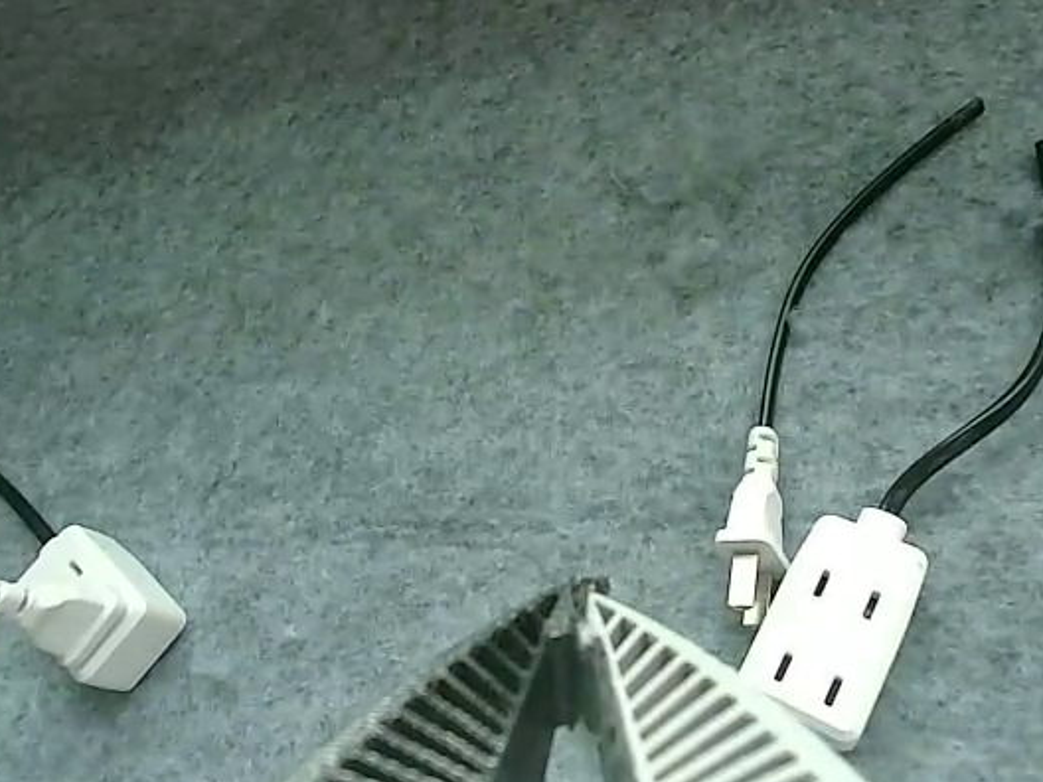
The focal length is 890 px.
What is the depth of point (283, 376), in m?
0.30
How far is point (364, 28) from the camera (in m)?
0.35
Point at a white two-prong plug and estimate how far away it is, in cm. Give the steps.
Pixel: (83, 601)
Endpoints: (46, 650), (117, 543)
Span in the image = sqrt((117 - 46)^2 + (650 - 543)^2) = 128 px
Actual span ≈ 3.9 cm
Distance = focal length * actual span / span in the image = 890 * 3.9 / 128 = 27.1 cm
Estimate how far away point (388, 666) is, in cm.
24.9
